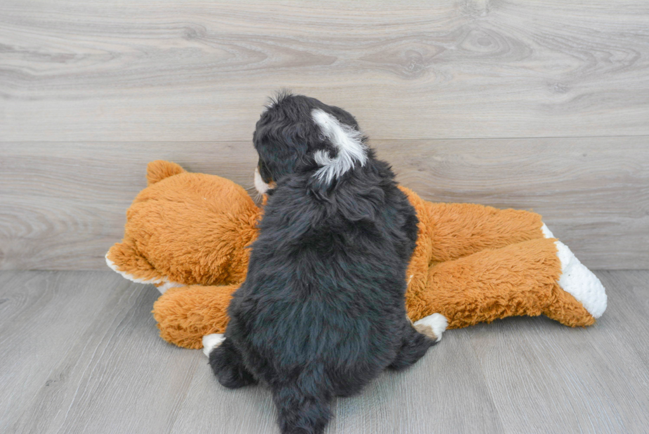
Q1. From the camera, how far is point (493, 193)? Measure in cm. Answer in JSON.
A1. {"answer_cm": 78.2}

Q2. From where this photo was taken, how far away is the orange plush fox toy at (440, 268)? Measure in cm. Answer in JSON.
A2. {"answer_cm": 71.7}

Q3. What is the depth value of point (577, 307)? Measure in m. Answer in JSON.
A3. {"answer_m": 0.679}

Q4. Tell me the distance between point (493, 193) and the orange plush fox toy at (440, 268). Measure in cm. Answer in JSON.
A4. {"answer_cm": 13.8}

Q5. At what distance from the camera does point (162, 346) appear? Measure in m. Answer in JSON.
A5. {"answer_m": 0.697}

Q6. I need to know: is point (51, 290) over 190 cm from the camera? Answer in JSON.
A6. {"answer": false}

